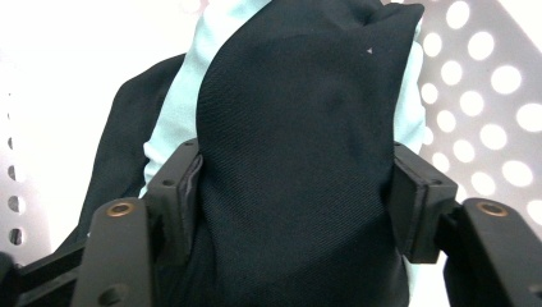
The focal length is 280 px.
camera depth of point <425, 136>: 11 centimeters.
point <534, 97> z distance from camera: 9 centimeters.
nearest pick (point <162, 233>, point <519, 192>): Point <162, 233>.
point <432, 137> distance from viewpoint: 11 centimeters.
